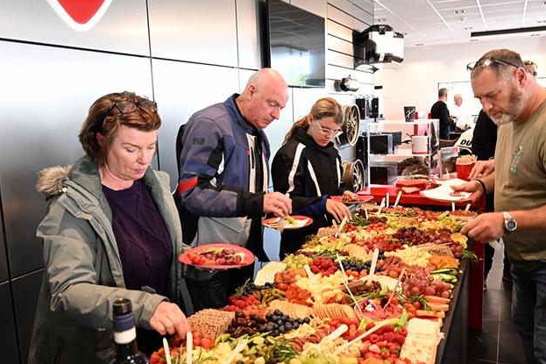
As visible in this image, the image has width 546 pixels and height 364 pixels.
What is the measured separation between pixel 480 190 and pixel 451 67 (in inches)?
587

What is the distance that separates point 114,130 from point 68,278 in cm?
58

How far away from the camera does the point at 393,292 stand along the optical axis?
6.16 ft

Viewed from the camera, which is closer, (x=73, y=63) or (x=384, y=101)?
(x=73, y=63)

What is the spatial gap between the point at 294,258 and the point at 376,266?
0.41m

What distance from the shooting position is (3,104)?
2.40m

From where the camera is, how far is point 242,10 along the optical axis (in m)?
4.66

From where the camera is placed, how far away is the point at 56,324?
5.62 ft

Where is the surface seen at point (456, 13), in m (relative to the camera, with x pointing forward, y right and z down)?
(10.36, 4.14, -3.80)

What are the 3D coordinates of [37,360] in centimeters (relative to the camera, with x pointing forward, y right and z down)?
(177, -88, 67)

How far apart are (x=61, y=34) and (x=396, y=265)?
2247mm

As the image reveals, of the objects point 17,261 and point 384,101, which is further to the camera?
point 384,101

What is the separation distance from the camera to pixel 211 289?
8.32ft

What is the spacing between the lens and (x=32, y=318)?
262 cm

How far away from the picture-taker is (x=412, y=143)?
5504 mm

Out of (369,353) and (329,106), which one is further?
(329,106)

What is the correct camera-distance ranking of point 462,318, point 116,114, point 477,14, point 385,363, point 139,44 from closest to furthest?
point 385,363 < point 116,114 < point 462,318 < point 139,44 < point 477,14

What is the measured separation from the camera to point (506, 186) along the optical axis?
8.55 feet

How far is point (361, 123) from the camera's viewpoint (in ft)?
27.5

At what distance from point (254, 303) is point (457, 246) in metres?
1.24

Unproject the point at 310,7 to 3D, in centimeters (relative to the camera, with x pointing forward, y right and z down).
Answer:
(628, 51, -236)

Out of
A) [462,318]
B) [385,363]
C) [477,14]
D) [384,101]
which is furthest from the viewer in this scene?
[384,101]

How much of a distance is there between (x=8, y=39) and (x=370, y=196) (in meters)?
2.47
